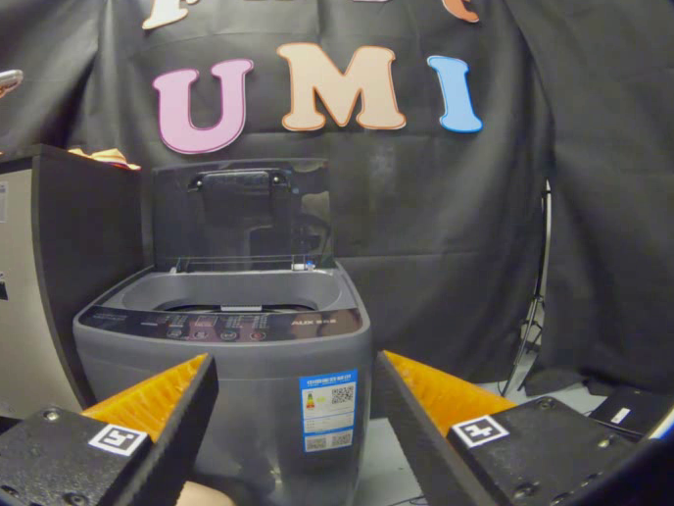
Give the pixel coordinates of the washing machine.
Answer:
(242, 392)

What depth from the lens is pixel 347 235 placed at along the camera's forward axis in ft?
2.693

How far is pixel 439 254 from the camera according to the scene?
85.6 cm

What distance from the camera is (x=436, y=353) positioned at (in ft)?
3.001

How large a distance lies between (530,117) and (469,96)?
241 millimetres

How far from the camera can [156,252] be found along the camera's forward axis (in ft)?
1.858

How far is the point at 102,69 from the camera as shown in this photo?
65.2cm

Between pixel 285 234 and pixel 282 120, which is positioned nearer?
pixel 285 234

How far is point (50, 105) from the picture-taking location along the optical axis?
1.824ft

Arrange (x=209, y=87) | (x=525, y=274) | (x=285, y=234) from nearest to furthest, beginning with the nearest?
(x=285, y=234) < (x=209, y=87) < (x=525, y=274)

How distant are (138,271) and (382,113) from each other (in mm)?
734

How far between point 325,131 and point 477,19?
793mm

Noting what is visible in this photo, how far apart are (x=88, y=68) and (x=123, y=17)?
266 mm

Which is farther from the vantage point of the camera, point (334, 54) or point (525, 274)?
point (525, 274)

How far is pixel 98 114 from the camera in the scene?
692 millimetres

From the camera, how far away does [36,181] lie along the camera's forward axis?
0.240m

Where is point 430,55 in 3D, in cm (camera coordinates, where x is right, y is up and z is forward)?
(30.5, 66.5, 76.3)

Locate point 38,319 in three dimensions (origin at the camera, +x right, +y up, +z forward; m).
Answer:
(-0.362, -0.107, 0.260)

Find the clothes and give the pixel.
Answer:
(105, 155)
